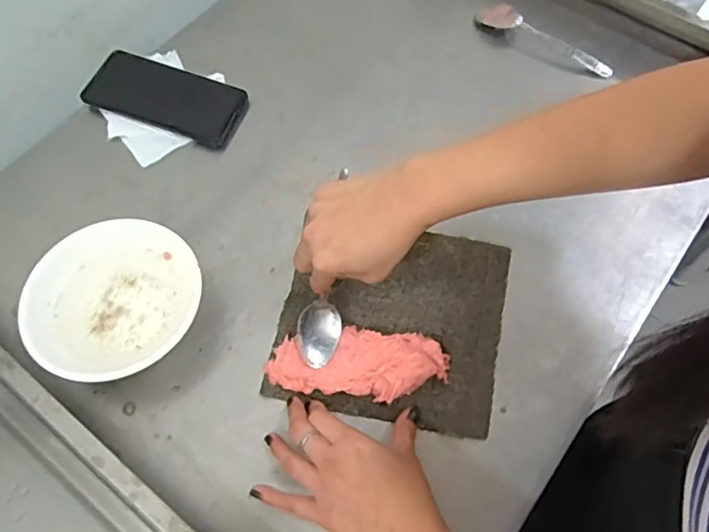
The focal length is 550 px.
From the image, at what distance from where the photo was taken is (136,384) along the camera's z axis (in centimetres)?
48.8

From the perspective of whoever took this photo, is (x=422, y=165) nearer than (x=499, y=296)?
Yes

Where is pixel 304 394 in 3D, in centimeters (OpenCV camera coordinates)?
(-4.3, 11.0, 46.9)

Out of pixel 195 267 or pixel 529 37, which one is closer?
pixel 195 267

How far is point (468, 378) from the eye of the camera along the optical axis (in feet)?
1.550

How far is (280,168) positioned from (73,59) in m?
0.271

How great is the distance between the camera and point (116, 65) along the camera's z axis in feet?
2.061

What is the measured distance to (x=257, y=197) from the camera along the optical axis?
0.569 m

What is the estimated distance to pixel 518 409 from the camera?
463mm

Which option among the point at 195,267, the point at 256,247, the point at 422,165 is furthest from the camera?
the point at 256,247

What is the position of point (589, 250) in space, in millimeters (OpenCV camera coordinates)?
(229, -15, 521)

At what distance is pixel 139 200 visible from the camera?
56.2cm

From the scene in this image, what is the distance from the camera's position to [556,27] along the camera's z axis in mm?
643

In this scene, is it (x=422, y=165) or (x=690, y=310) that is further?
(x=690, y=310)

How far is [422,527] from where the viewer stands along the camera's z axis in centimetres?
34.4

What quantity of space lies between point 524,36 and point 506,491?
50.3cm

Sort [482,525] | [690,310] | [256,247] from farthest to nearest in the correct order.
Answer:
1. [690,310]
2. [256,247]
3. [482,525]

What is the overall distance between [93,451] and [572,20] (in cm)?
68.5

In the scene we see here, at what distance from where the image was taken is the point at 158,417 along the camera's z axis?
18.49 inches

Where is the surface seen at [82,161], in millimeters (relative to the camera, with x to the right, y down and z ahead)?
(-281, -108, 588)

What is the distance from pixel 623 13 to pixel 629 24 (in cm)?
1.5

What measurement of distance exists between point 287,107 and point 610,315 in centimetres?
39.8

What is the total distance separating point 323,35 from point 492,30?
0.657ft
